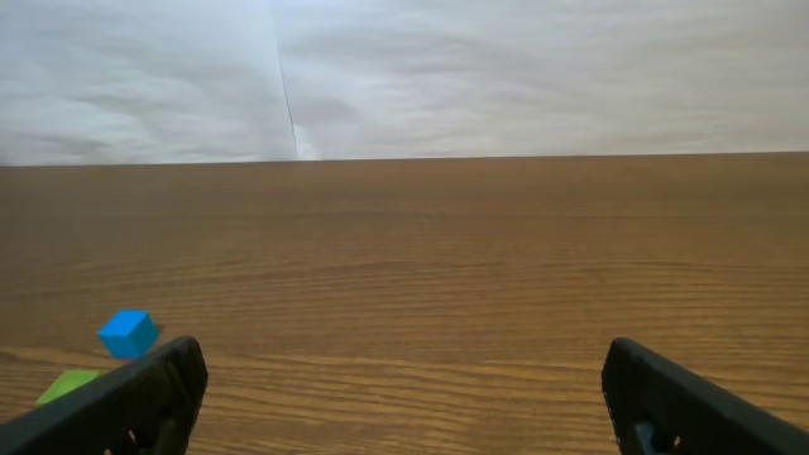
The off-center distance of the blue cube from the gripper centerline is 216 mm to the left.
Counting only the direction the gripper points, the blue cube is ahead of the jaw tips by 165 mm.
